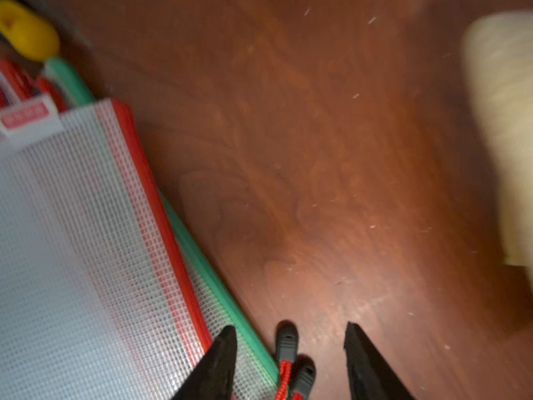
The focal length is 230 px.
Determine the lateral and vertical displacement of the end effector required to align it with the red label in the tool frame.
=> Left: 14.0 centimetres and up: 7.3 centimetres.
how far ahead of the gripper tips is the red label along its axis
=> 6.7 centimetres.
